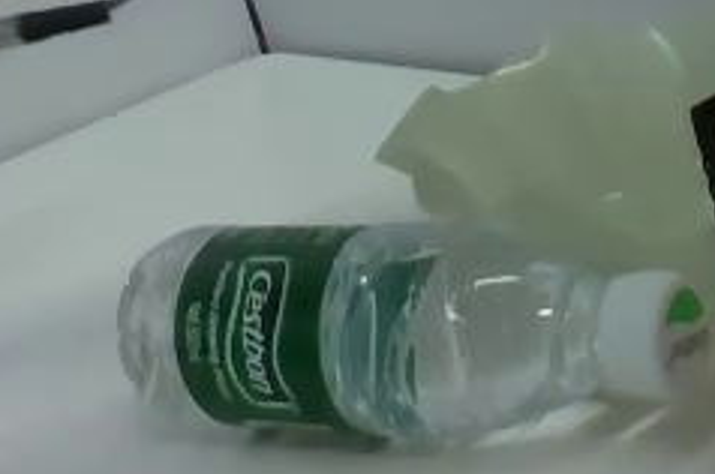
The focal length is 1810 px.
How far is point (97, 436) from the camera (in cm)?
58.9
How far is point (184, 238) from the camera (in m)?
0.55
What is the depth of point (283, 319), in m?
0.50
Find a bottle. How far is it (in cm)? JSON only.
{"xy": [428, 337], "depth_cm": 48.0}
